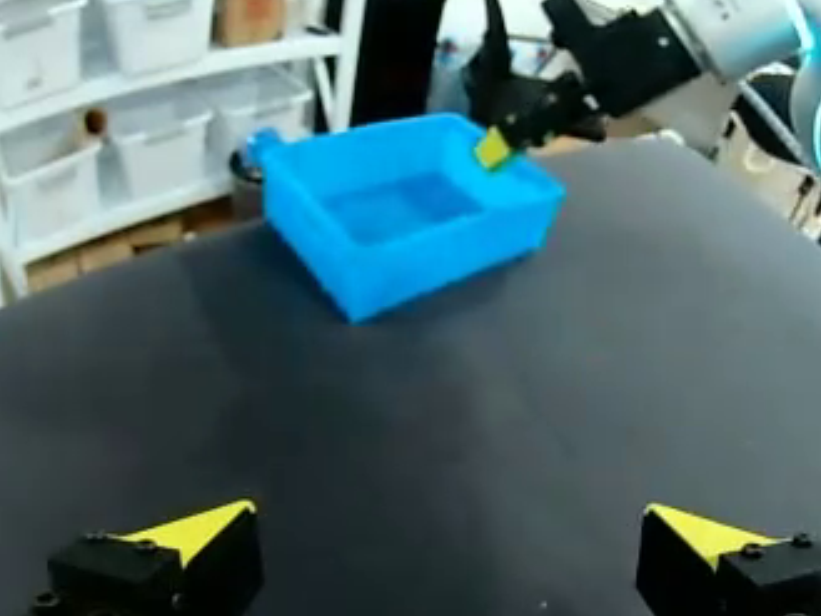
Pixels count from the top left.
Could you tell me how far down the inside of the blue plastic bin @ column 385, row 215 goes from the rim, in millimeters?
68mm.
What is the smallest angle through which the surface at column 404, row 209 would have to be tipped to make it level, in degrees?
3°.
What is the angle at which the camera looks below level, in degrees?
44°.
